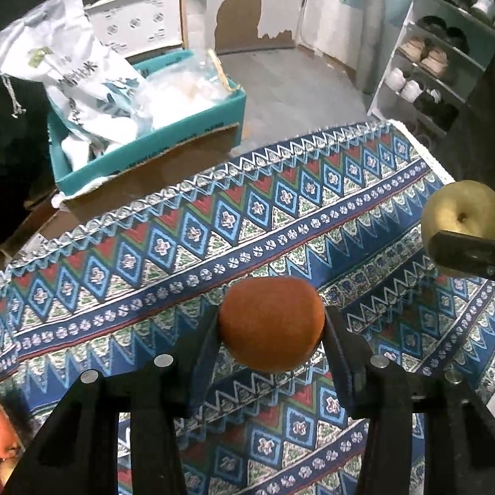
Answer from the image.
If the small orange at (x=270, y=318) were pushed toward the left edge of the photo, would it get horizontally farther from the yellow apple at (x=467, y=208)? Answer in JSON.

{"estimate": "yes"}

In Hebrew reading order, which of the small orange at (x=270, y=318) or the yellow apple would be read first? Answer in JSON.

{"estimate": "the yellow apple"}

